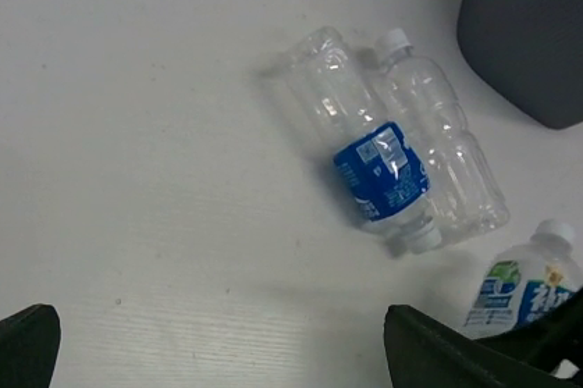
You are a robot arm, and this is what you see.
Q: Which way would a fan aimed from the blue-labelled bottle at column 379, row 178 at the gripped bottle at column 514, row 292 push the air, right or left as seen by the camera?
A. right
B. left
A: A.
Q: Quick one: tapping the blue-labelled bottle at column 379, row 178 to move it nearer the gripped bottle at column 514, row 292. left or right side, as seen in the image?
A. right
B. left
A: B.
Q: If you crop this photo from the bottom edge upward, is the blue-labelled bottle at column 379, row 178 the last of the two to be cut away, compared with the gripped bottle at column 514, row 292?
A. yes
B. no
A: A.
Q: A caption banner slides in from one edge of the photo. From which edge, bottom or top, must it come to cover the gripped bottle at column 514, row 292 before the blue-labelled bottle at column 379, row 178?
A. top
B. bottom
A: B.
